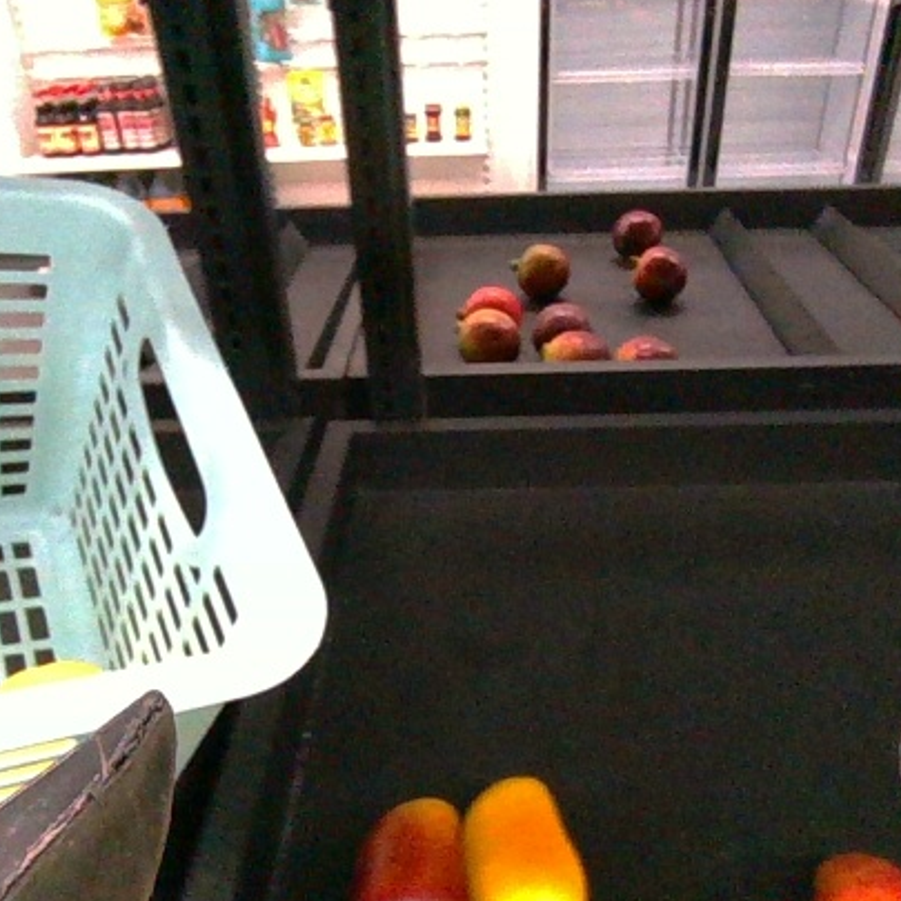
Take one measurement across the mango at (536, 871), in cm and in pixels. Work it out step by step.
Physical size ~ 6.6 cm
Edge pixels: (467, 883), (581, 864)
Size in the image = sqrt((581 - 467)**2 + (883 - 864)**2) = 116 px
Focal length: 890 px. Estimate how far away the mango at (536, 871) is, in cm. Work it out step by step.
Depth = focal length * physical size / size in the image = 890 * 6.6 / 116 = 50.6 cm
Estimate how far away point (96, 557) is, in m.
0.45
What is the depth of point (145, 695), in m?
0.10
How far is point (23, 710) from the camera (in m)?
0.22
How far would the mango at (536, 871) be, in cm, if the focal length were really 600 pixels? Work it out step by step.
Depth = focal length * physical size / size in the image = 600 * 6.6 / 116 = 34.1 cm
